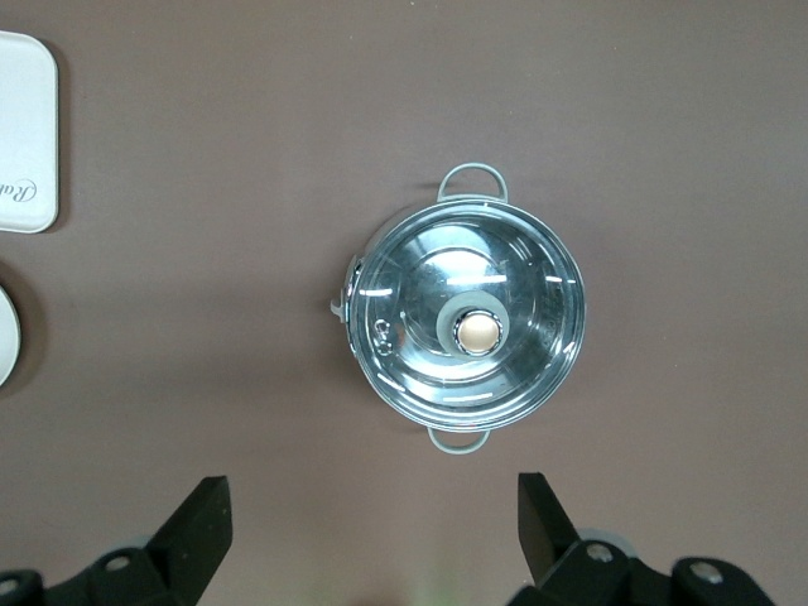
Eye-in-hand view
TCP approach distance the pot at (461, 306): 0.301m
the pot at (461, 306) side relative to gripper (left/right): right
